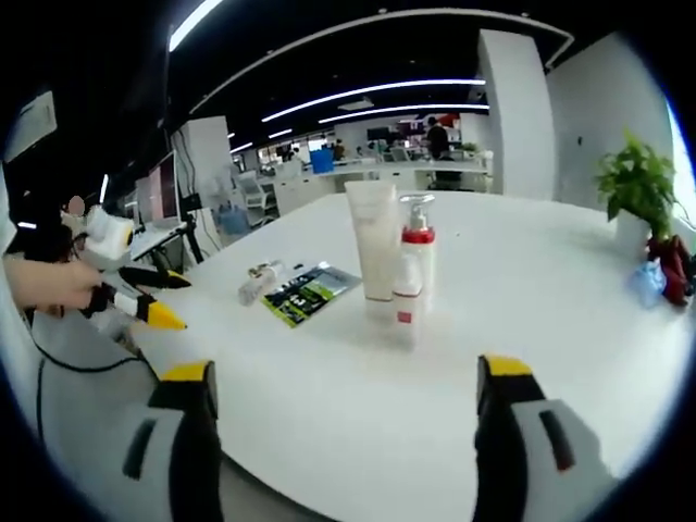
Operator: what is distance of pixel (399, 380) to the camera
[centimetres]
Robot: approx. 22 cm
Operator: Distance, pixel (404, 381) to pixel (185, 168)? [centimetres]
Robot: approx. 513 cm
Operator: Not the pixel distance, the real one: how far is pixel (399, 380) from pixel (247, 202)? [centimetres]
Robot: approx. 382 cm
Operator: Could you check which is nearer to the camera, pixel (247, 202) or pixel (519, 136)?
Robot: pixel (519, 136)
